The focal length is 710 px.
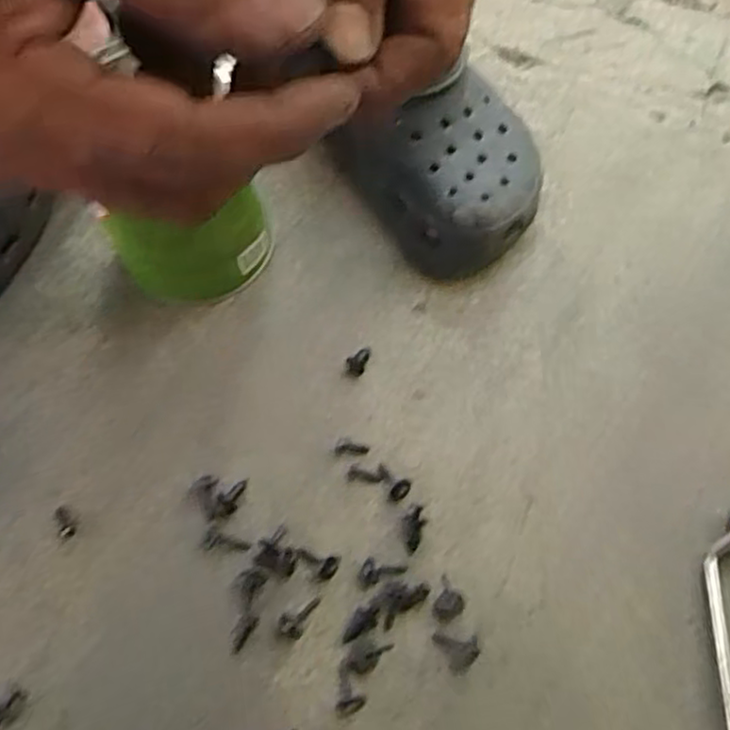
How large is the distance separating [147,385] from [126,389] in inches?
0.54

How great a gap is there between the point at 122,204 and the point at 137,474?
28.6 centimetres

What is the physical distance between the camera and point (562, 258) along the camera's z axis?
0.502 m

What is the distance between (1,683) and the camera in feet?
1.309

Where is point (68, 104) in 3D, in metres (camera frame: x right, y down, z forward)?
(-0.068, -0.059, 0.163)

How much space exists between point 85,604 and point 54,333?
0.182 meters

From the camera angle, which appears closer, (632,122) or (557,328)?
(557,328)

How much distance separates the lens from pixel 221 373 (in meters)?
0.470

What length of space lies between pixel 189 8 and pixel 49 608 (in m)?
0.363

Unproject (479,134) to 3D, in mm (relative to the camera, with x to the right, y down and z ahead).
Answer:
(79, -159, 493)

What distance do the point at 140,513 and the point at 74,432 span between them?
7.2 cm

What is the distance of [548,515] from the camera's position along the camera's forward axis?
0.434 m

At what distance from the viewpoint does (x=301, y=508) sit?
438 millimetres

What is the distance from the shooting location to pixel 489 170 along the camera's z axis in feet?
1.581

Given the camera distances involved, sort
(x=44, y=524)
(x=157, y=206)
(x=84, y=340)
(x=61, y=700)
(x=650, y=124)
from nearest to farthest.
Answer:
(x=157, y=206), (x=61, y=700), (x=44, y=524), (x=84, y=340), (x=650, y=124)

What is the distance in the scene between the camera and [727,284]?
0.491 metres

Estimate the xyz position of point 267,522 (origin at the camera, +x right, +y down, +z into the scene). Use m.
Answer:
(-0.059, 0.095, 0.434)

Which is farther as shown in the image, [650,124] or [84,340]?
[650,124]

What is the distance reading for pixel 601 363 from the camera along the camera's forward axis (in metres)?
0.472

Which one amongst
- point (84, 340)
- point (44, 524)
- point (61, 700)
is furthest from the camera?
point (84, 340)

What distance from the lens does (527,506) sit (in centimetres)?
43.5

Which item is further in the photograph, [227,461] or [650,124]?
[650,124]

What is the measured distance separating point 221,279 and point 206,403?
84 millimetres
